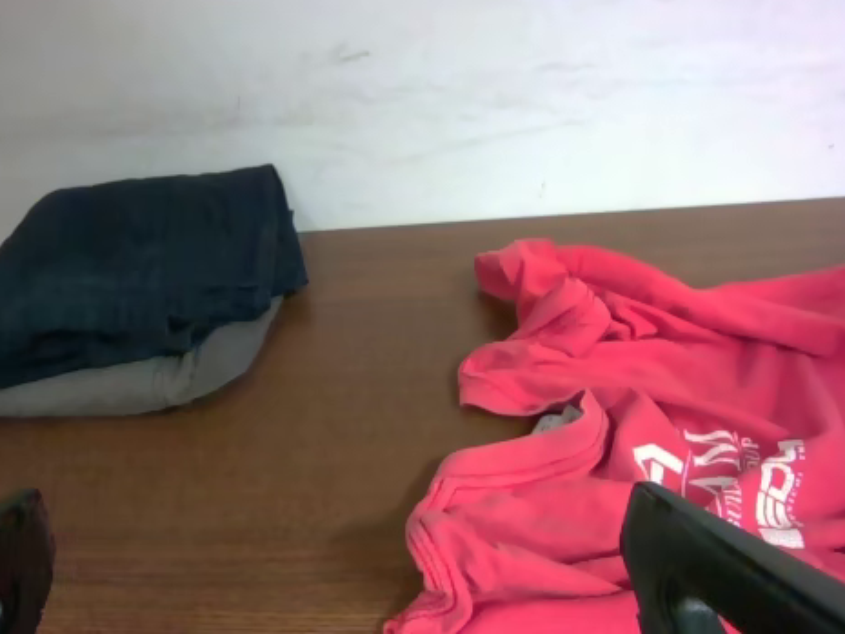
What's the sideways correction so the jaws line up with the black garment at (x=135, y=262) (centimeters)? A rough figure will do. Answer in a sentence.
The left/right displacement of the black garment at (x=135, y=262) relative to the tool tip is 16 cm to the left.
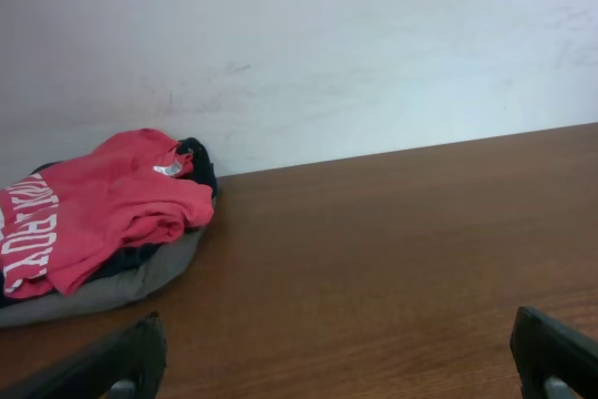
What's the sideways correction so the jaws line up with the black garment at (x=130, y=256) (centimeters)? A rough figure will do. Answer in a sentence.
The left/right displacement of the black garment at (x=130, y=256) relative to the tool tip is 21 cm to the left.
